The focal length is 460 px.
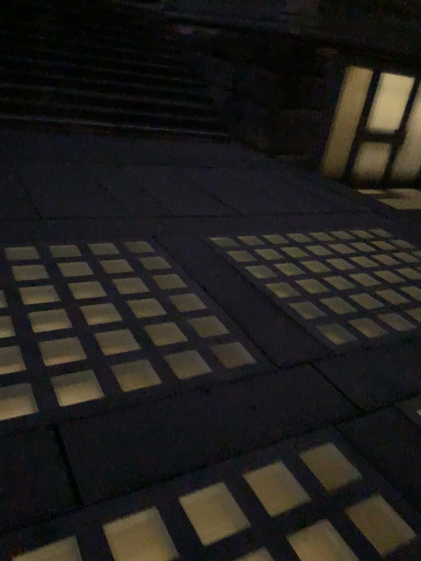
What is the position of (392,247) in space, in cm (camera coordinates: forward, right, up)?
(450, 177, 26)

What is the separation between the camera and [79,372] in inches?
83.5

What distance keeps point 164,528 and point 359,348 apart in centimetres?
164

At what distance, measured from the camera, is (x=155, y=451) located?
5.82 ft

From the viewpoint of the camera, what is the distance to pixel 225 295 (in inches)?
119

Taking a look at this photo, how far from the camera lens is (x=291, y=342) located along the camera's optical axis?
2646mm

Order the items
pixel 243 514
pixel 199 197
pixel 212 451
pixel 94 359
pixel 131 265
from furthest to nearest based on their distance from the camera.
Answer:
1. pixel 199 197
2. pixel 131 265
3. pixel 94 359
4. pixel 212 451
5. pixel 243 514

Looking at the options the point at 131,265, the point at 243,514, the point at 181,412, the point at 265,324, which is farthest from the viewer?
the point at 131,265

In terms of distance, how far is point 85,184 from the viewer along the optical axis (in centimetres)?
455

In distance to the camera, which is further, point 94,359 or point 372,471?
point 94,359

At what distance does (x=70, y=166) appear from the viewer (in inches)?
194

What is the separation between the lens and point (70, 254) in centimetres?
319

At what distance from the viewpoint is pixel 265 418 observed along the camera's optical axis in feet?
6.69

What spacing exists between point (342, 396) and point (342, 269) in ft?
5.48

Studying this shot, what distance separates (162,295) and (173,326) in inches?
13.4

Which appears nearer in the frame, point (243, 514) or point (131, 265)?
point (243, 514)

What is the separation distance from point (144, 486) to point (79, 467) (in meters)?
0.25

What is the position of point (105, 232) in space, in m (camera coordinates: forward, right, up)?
(3.62, -0.82, 0.33)

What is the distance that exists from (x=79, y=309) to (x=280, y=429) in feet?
4.20

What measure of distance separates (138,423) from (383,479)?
3.29 feet

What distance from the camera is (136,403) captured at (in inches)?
78.4

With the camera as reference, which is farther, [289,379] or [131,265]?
[131,265]

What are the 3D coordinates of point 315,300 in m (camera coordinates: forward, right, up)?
(3.16, 0.72, -0.18)
